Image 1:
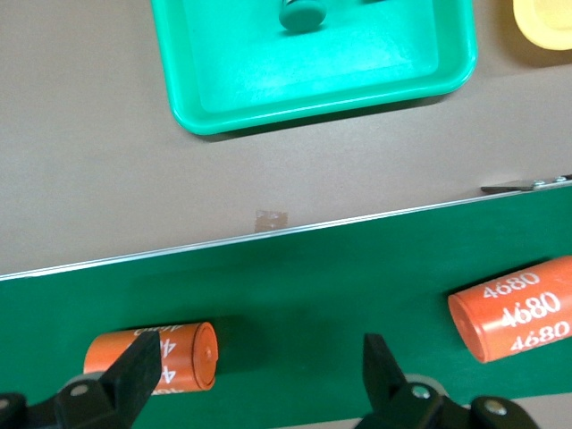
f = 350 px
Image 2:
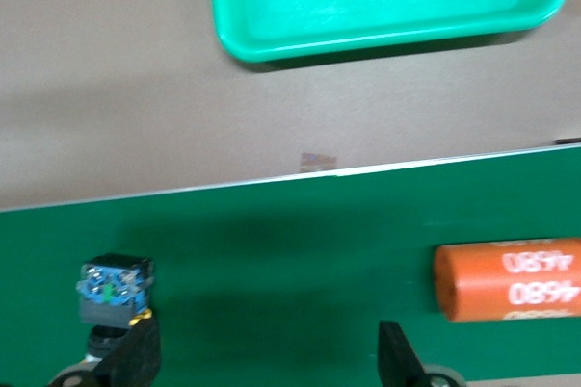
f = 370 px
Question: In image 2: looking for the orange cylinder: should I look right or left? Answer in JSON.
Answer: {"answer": "right"}

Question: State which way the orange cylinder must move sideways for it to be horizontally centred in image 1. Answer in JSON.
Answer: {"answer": "left"}

